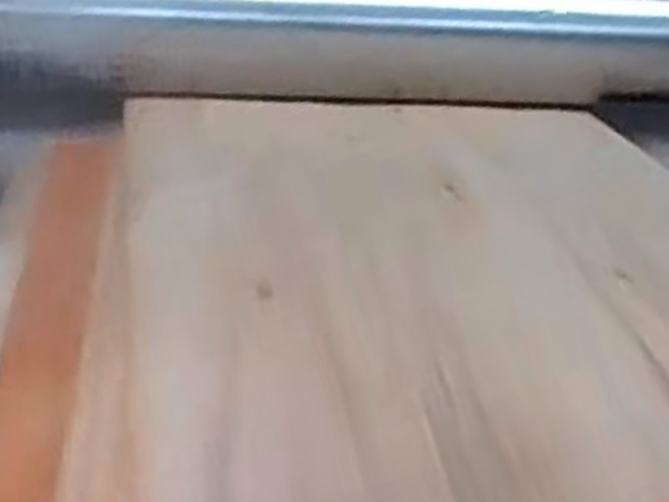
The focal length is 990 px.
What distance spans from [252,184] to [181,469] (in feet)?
1.474

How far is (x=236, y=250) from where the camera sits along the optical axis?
0.907m

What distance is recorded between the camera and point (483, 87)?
1308 mm

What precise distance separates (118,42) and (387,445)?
742 mm

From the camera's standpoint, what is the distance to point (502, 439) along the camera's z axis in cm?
68.7

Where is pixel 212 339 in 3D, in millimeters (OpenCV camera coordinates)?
(-94, 68, 763)

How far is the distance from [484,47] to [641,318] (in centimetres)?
54.8

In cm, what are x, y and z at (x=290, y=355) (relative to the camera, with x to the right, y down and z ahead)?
(-3.3, 7.7, 73.7)

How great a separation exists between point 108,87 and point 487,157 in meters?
0.490

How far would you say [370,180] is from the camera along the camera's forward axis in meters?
1.051

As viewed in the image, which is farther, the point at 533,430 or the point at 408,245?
the point at 408,245

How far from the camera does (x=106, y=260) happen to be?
0.875 meters

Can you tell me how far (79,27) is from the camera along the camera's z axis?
3.910ft

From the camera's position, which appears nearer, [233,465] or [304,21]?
[233,465]

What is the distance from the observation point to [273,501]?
60.7 cm

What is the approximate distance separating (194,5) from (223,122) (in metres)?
0.151

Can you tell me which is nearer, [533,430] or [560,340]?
[533,430]

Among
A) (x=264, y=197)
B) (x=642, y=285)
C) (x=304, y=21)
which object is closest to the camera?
(x=642, y=285)

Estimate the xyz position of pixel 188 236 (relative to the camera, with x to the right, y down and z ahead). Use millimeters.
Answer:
(-137, -14, 921)

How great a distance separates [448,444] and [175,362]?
0.690 feet

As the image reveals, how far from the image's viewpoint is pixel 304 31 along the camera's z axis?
1.254 metres

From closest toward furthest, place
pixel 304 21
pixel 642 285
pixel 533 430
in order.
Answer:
pixel 533 430
pixel 642 285
pixel 304 21

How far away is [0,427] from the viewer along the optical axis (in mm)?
684
